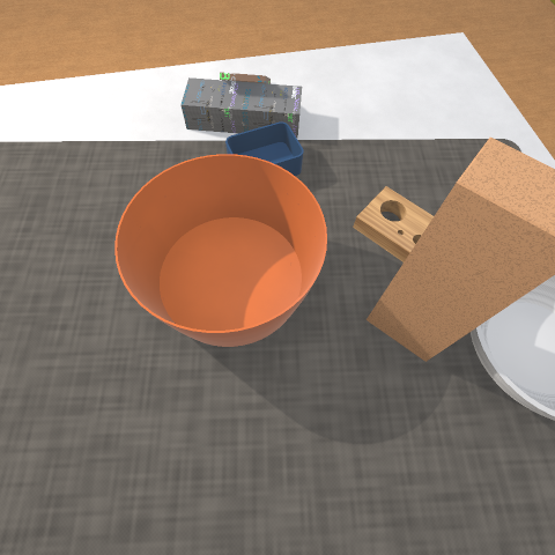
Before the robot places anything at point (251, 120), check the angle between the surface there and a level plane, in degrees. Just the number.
90
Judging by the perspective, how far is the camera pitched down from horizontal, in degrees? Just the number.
63
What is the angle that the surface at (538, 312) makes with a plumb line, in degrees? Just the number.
90
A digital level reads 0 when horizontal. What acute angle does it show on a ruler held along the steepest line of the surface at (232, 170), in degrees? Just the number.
82
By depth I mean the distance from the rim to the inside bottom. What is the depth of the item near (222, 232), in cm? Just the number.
6.7
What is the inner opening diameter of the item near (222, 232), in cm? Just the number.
14.6
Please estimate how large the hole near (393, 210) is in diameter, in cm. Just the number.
2.4
